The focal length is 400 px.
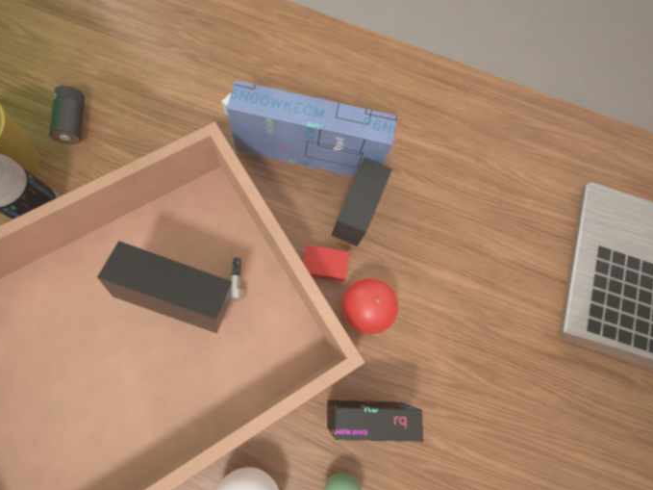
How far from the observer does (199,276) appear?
0.376m

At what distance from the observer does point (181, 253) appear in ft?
1.517

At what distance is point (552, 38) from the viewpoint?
1.863m

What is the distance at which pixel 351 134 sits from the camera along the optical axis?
0.430 metres

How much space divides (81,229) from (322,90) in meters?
0.351

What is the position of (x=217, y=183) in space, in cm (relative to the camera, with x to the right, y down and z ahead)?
(-13.6, -7.6, 49.2)

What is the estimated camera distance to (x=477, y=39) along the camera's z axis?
1818 mm

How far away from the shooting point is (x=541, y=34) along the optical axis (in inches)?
73.37

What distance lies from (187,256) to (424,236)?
0.292 metres

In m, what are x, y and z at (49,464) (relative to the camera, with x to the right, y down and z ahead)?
(-0.285, 0.225, 0.387)

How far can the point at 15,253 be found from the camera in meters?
0.410

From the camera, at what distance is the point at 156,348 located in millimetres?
430

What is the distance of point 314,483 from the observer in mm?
412

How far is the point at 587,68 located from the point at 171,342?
2.120m

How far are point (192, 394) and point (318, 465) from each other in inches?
6.14

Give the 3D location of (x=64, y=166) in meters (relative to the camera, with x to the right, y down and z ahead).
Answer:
(-0.324, -0.097, 0.480)

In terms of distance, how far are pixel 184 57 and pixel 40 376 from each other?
43.3 cm
